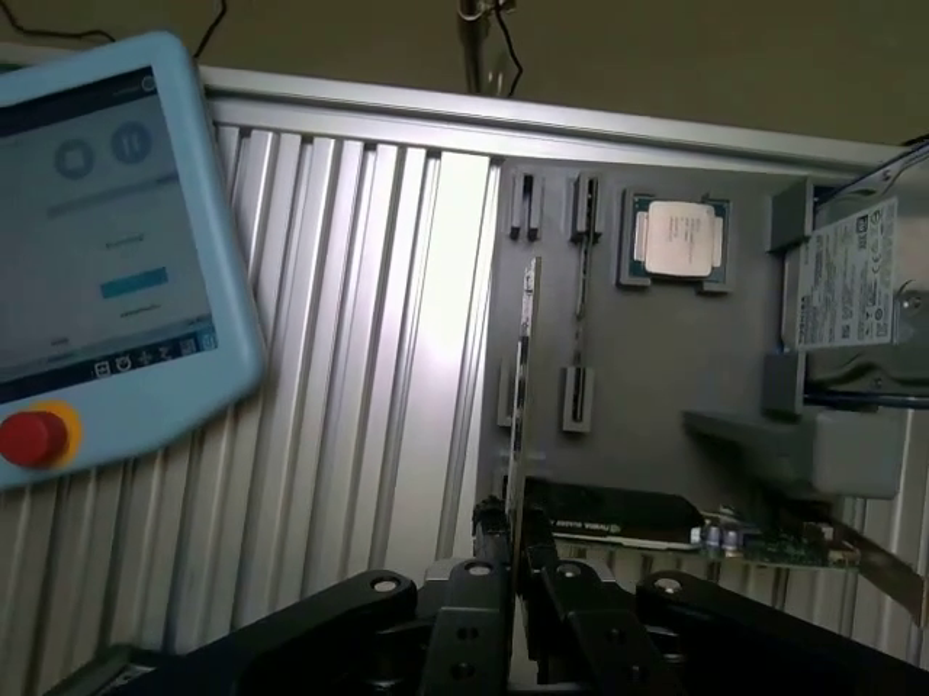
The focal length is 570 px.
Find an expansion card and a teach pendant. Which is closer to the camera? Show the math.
Expansion card: pixel (623, 516), depth ≈ 26.0 cm
Teach pendant: pixel (103, 247), depth ≈ 31.7 cm
Compare the depths: 26.0 < 31.7
Closer to the camera: expansion card
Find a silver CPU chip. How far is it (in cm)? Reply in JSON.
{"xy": [681, 238], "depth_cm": 31.9}
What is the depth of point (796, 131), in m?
1.20
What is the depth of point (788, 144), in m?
0.34
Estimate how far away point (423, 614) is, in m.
0.10
